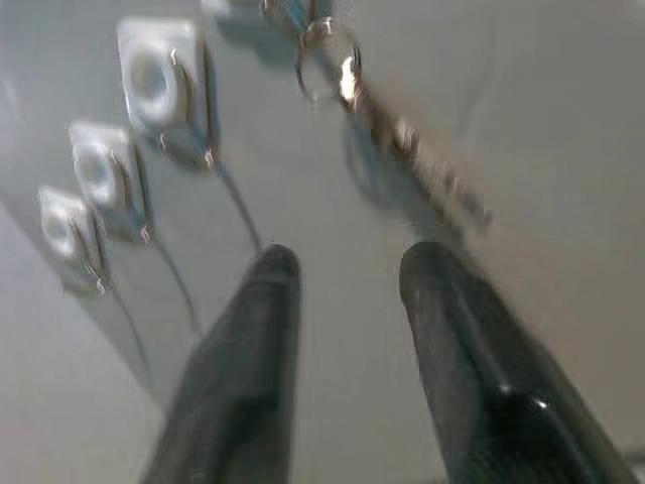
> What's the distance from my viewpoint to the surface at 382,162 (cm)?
It's 12.5 cm away.
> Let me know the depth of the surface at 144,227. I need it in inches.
Depth: 7.7 in.
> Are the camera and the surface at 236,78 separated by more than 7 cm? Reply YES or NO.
YES.
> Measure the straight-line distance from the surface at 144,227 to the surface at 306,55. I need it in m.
approx 0.120 m
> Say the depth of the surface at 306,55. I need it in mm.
The camera is 122 mm from the surface at 306,55.
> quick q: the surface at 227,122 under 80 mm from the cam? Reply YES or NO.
NO.
